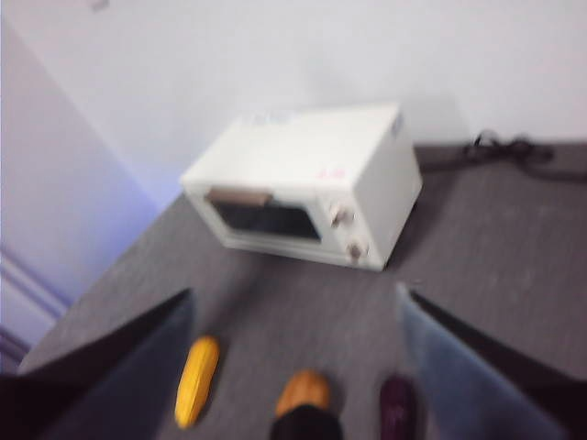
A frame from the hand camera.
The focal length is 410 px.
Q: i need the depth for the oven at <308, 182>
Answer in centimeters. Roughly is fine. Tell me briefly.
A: From the viewpoint of this photo, the oven at <308, 182> is 58 centimeters away.
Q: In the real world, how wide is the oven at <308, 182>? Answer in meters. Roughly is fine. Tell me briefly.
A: From the image, the width of the oven at <308, 182> is estimated at 0.27 meters.
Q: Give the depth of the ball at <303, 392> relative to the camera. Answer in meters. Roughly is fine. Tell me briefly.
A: Measured from the camera, the ball at <303, 392> is 0.52 meters away.
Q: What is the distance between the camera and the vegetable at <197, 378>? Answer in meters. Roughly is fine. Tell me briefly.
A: The range from the camera to the vegetable at <197, 378> is 0.62 meters.
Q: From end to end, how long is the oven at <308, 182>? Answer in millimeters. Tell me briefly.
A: The longest side of the oven at <308, 182> is approximately 429 millimeters.
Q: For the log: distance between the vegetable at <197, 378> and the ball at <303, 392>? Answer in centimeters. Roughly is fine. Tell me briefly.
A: distance from the vegetable at <197, 378> to the ball at <303, 392> is roughly 19 centimeters
